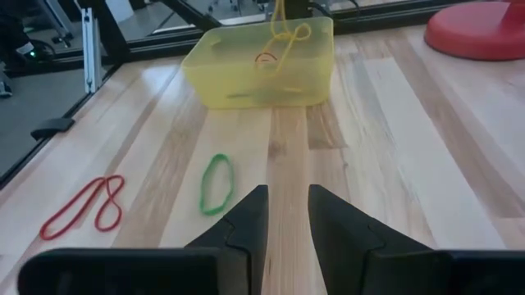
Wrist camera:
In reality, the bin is 18.1 centimetres wide.
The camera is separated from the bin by 31.0 centimetres.
